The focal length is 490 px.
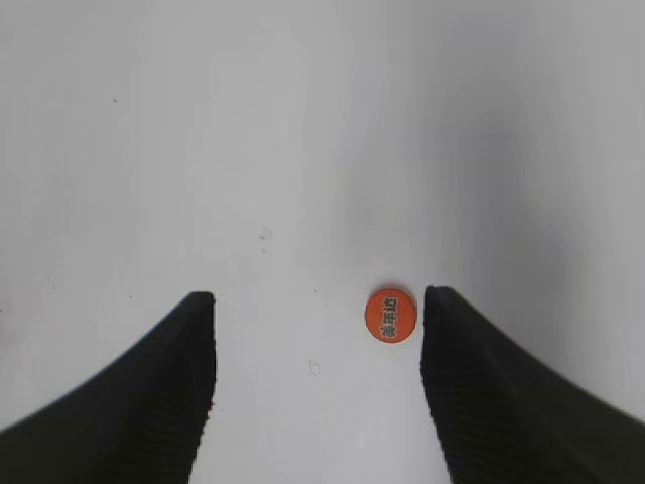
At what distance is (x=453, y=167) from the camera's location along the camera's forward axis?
275 mm

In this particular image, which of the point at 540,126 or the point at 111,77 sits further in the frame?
the point at 111,77

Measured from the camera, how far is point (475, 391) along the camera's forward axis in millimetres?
86

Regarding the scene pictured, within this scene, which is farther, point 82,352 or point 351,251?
point 82,352

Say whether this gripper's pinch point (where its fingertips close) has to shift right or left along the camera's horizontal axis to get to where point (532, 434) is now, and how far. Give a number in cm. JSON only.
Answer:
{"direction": "right", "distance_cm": 2.8}

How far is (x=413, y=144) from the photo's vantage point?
11.00 inches

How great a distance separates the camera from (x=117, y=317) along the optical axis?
0.314 m

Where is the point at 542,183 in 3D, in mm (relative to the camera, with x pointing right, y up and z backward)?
(116, 22, -266)

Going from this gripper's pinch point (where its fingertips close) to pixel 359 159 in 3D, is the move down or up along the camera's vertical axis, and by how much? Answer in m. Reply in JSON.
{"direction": "up", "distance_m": 0.062}

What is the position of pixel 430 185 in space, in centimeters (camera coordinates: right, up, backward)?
(6.0, 2.2, -27.7)

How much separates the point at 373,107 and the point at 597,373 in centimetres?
18.5

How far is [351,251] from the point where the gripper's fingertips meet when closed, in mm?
165

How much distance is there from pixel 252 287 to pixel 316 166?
8.2 cm

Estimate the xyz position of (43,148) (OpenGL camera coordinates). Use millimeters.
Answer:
(-185, 49, -328)

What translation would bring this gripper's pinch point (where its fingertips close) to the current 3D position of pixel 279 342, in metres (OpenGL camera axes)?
(-0.025, -0.044, -0.171)

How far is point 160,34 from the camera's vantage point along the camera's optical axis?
1.026 feet

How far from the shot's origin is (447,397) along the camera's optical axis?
0.101m

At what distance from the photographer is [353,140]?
28.6 cm

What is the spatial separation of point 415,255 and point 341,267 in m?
0.043

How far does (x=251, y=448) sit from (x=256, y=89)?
21.3 centimetres

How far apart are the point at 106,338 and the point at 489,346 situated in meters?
0.285

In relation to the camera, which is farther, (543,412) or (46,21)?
(46,21)

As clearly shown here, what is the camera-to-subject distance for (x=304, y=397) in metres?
0.288

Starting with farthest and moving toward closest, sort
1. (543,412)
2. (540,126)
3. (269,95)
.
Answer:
1. (269,95)
2. (540,126)
3. (543,412)

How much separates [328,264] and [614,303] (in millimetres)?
151

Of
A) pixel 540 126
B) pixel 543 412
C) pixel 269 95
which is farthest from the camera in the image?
pixel 269 95

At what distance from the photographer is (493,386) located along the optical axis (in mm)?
79
